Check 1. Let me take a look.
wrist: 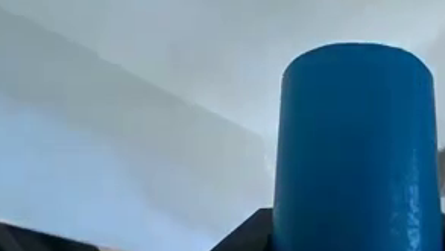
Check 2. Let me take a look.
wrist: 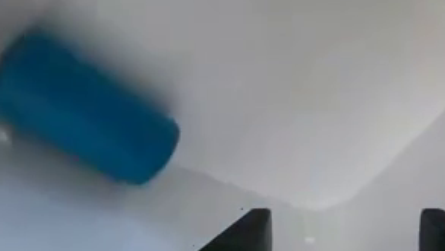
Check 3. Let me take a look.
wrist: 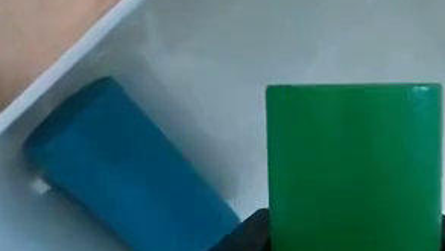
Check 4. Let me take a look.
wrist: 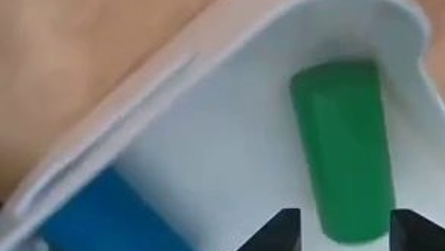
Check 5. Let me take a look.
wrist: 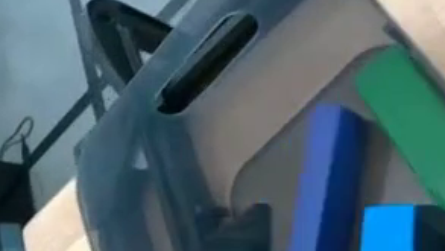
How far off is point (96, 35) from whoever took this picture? approx. 11.8 inches
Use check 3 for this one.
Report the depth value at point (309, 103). approx. 2.8 inches
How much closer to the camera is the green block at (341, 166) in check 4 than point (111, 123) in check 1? 1.3 inches
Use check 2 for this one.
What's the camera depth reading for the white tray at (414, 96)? approx. 8.4 inches
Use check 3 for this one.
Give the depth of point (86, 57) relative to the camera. approx. 5.9 inches
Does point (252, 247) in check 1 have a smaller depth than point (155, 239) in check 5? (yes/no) yes
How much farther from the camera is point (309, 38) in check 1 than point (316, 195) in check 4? 1.2 inches
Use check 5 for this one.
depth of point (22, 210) approx. 85.9 inches
